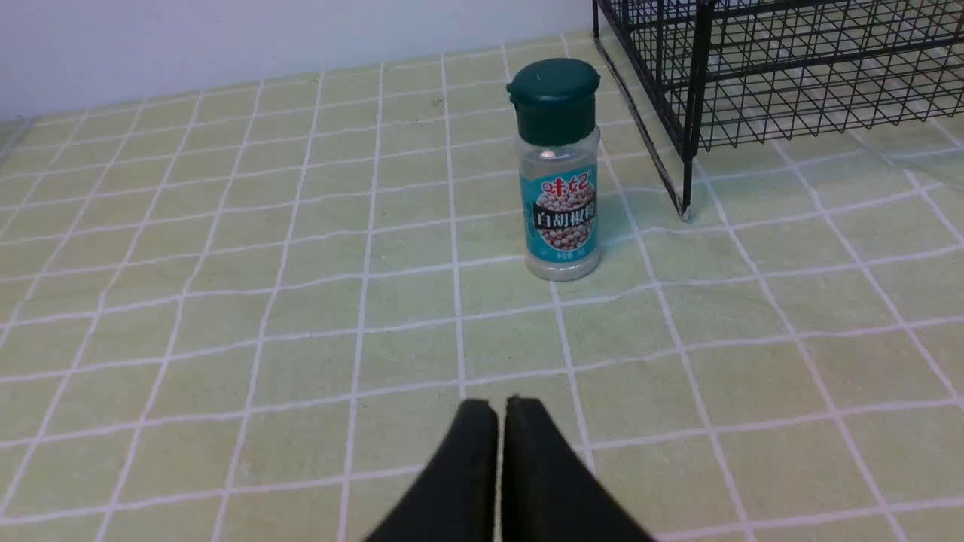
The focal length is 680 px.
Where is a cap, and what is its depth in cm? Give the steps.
Pixel: (553, 85)
Opposite edges: (553, 59), (553, 145)
Size in the image = 145 - 59 = 86 px
Physical size ≈ 3.8 cm
Depth = focal length × physical size / size in the image = 680 × 3.8 / 86 = 30.0 cm
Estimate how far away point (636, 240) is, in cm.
35.4
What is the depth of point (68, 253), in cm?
40.8
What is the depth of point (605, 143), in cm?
42.5
